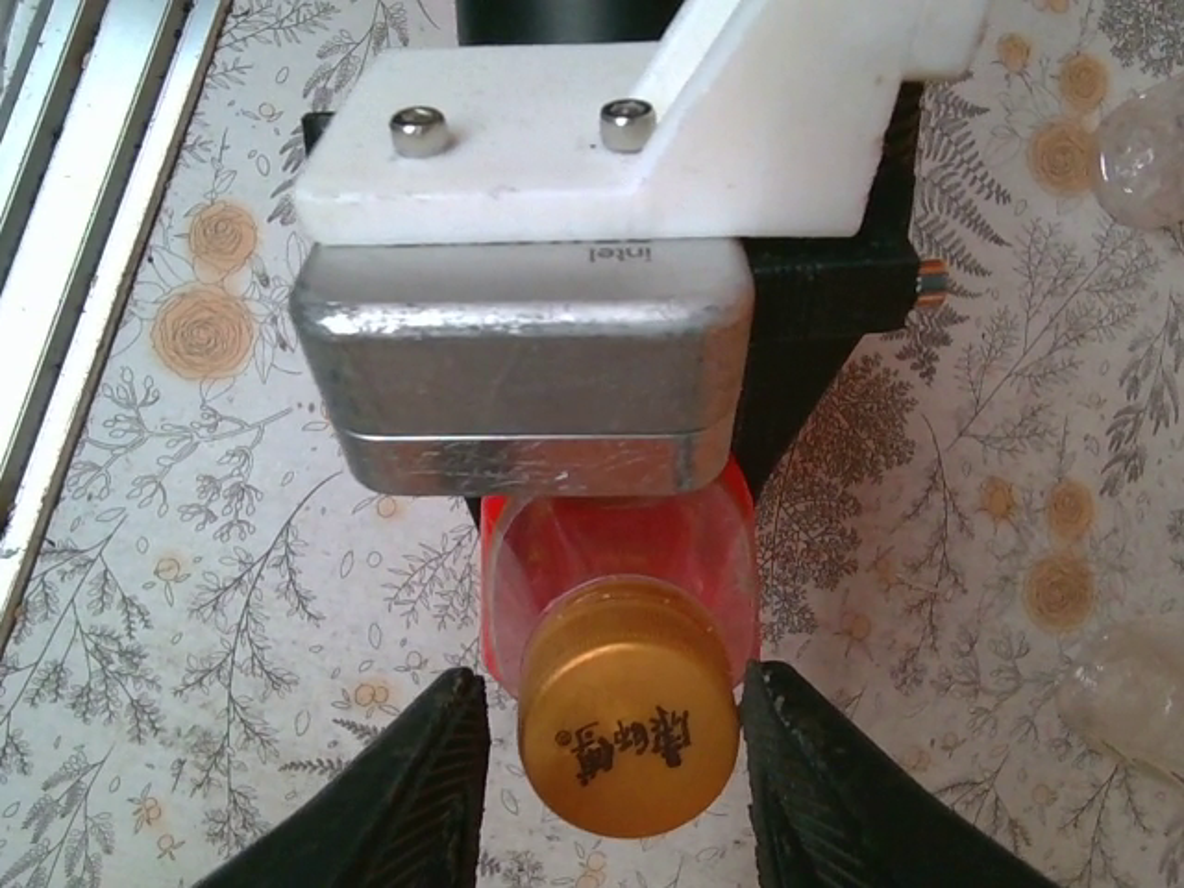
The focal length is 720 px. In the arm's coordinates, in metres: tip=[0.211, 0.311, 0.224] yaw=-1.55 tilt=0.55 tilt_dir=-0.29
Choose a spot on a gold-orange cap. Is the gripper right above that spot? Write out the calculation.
Gold-orange cap: pixel (626, 733)
Where the gripper would land: (609, 691)
Offset right in the image ≈ 0.002 m
Offset up in the image ≈ -0.005 m
Image right, in the arm's axes = (cos(yaw), sin(yaw)) = (cos(-1.55), sin(-1.55)) = (0.021, -1.000)
Image up, in the arm's axes = (-sin(yaw), cos(yaw)) = (1.000, 0.021)
Move = offset right × image right + offset up × image up = 0.002 × (0.021, -1.000) + (-0.005) × (1.000, 0.021) = (-0.005, -0.002) m
Goal = tip + move = (0.211, 0.311) + (-0.005, -0.002) = (0.206, 0.309) m
Length of the move = √((-0.005)² + (-0.002)²) = 0.005 m
Lined up (within 0.02 m)? 0.005 < 0.02, so yes
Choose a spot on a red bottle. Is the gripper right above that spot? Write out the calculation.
Red bottle: pixel (622, 546)
Where the gripper would land: (609, 691)
Offset right in the image ≈ 0.008 m
Offset up in the image ≈ 0.017 m
Image right, in the arm's axes = (cos(yaw), sin(yaw)) = (cos(-1.55), sin(-1.55)) = (0.021, -1.000)
Image up, in the arm's axes = (-sin(yaw), cos(yaw)) = (1.000, 0.021)
Move = offset right × image right + offset up × image up = 0.008 × (0.021, -1.000) + 0.017 × (1.000, 0.021) = (0.017, -0.008) m
Goal = tip + move = (0.211, 0.311) + (0.017, -0.008) = (0.228, 0.303) m
Length of the move = √(0.017² + (-0.008)²) = 0.019 m
Lined up (within 0.02 m)? 0.019 < 0.02, so yes
